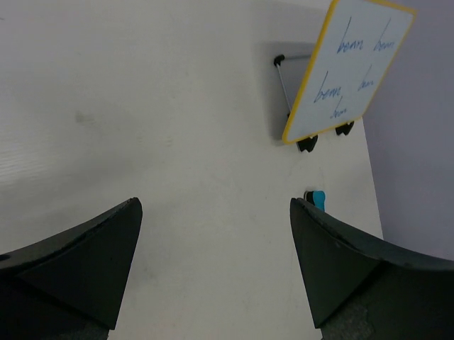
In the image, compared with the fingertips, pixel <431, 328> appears lower.
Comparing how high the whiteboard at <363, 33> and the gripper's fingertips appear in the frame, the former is higher.
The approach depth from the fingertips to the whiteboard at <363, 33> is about 32.6 cm.
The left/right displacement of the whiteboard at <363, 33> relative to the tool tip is 19.7 cm to the right.
